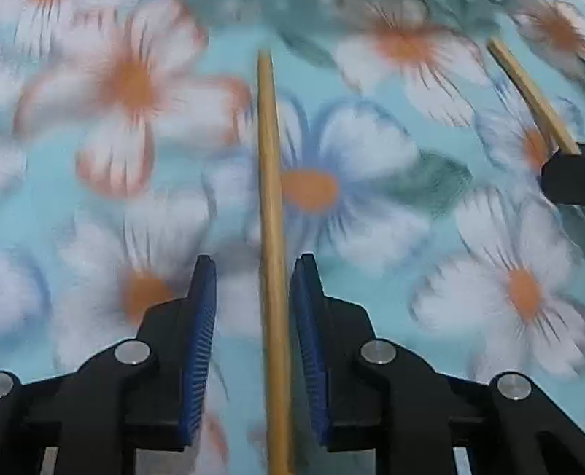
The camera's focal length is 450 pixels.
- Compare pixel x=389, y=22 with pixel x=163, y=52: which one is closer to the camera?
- Pixel x=163, y=52.
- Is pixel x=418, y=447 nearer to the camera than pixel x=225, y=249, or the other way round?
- Pixel x=418, y=447.
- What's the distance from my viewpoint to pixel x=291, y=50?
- 149 mm.
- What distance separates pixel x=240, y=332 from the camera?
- 117 mm.
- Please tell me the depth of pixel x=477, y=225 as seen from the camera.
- 141 mm.
